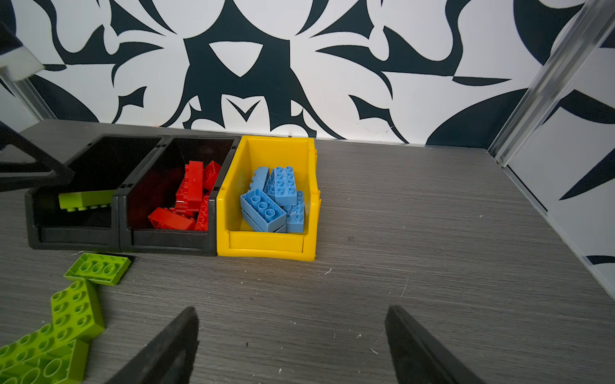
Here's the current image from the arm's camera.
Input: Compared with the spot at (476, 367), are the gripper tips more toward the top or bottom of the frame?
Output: The gripper tips are closer to the top edge than the spot at (476, 367).
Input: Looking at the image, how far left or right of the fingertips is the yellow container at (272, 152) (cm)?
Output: Probably 3.3 centimetres to the left.
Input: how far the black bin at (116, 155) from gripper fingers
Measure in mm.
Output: About 435 millimetres from the black bin at (116, 155).
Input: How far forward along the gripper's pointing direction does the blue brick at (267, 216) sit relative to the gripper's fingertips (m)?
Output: Roughly 0.174 metres.
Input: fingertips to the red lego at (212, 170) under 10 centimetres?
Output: no
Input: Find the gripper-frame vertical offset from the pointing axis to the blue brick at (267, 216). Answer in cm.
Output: It's 6.2 centimetres down in the gripper's frame.
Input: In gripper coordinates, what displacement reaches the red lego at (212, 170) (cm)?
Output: It's 12.8 centimetres to the left, 3.6 centimetres down and 26.5 centimetres forward.
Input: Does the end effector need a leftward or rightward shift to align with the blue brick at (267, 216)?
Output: Easy: left.
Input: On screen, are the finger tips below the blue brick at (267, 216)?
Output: Yes.
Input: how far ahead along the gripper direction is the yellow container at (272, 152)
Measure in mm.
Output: Still 288 millimetres.
